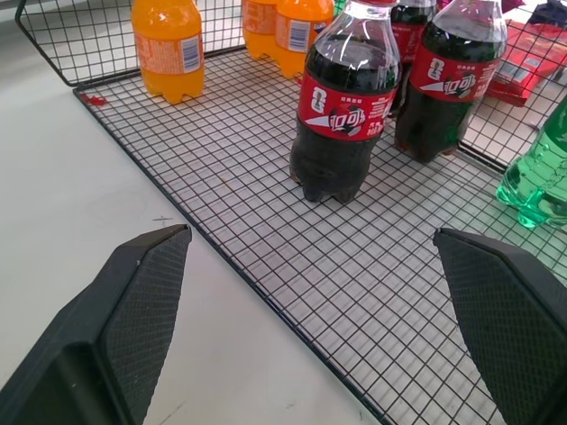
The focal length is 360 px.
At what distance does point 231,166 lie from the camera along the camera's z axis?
12.06 inches

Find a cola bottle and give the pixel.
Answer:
(345, 103)

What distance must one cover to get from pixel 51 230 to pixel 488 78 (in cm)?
34.4

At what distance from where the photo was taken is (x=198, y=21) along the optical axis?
32.3 cm

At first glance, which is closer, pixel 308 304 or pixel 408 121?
pixel 308 304

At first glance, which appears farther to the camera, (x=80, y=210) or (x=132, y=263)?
(x=80, y=210)

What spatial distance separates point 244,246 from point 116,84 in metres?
0.259

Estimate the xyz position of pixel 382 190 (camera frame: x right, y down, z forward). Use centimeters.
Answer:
(8.6, -1.9, 31.0)

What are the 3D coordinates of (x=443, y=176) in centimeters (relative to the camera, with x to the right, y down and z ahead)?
(14.9, -3.3, 33.2)

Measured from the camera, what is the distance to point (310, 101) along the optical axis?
9.15 inches

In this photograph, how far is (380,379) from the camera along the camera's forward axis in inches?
7.91

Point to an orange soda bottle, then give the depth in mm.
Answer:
(169, 47), 316 mm

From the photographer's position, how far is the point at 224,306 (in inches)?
8.58

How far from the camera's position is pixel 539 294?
0.211 feet

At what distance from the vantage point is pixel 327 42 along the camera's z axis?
21.7cm

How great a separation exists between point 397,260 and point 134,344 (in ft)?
0.736

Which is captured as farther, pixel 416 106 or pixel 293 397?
pixel 416 106

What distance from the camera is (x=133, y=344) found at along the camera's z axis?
6.6cm
